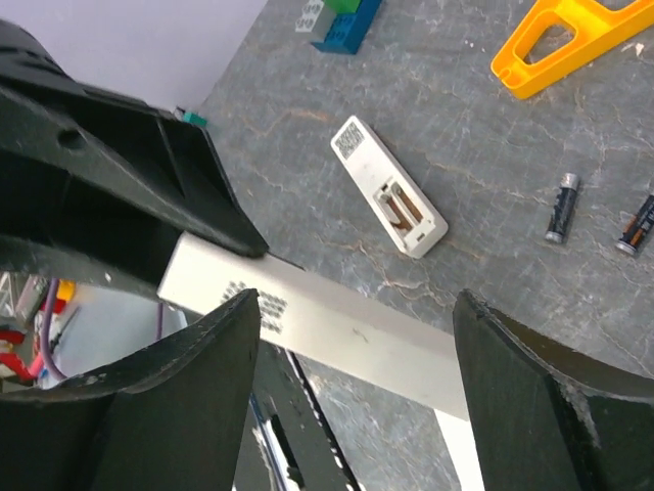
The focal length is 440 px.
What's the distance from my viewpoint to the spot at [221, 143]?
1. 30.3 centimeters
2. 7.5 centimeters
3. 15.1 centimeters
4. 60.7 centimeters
4
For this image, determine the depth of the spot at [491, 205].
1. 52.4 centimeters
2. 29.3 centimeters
2
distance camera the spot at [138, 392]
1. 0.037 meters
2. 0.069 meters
2
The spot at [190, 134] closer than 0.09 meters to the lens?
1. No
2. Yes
1
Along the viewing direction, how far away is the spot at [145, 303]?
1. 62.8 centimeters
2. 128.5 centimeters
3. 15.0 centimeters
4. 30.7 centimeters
1
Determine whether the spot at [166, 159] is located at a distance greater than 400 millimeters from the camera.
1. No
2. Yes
1
